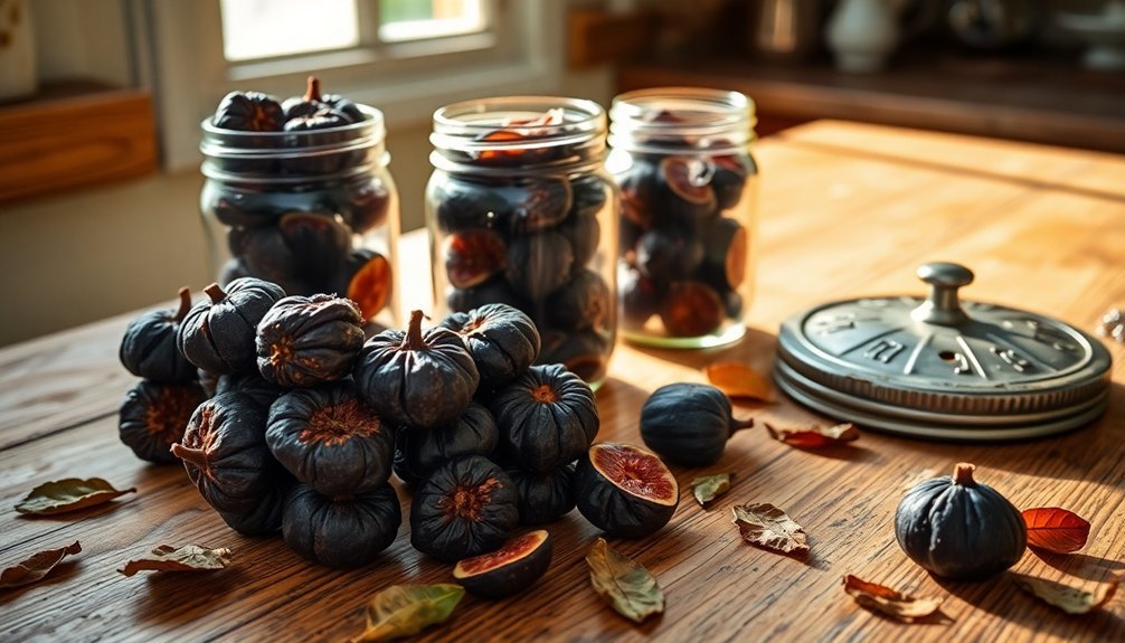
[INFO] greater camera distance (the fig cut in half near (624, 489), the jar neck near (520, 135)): the jar neck
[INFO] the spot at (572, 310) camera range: 79 cm
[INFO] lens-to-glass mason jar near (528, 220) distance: 77 cm
